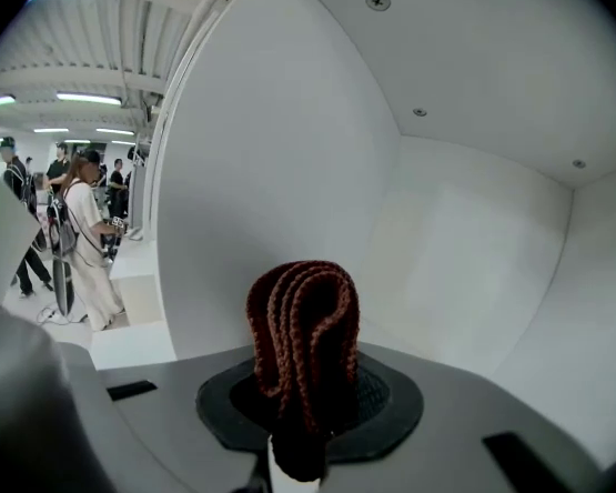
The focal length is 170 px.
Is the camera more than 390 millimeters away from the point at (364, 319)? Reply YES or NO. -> NO
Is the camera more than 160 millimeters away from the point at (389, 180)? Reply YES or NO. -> YES
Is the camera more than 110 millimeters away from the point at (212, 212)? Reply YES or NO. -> NO
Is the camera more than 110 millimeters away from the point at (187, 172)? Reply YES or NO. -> NO
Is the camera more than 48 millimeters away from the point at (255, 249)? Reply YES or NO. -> YES
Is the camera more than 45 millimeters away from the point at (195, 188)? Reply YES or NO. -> YES
